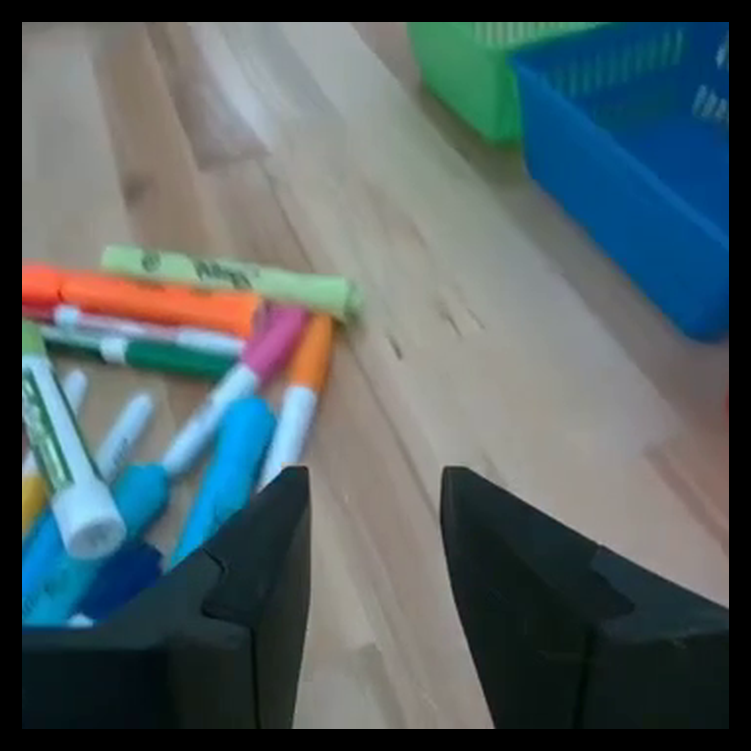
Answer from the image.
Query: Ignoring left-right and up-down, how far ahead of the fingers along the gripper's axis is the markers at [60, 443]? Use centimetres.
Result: About 9.7 centimeters.
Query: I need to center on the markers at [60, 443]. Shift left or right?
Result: Left for the markers at [60, 443].
